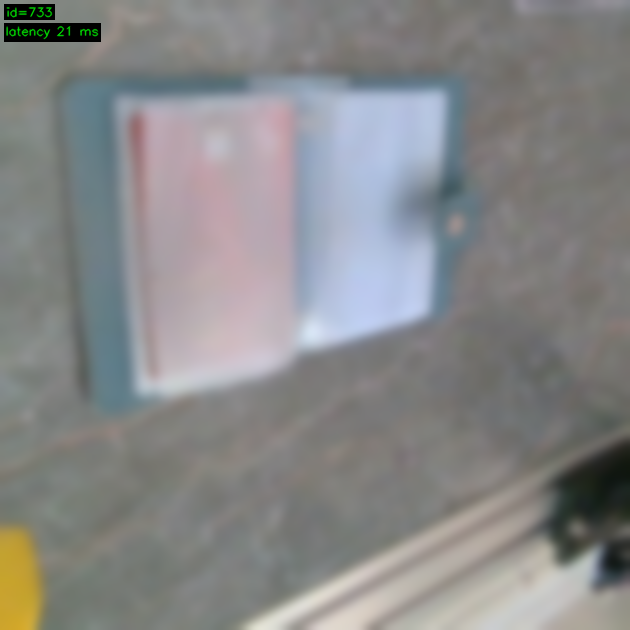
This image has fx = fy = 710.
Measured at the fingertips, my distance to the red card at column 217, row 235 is 145mm.
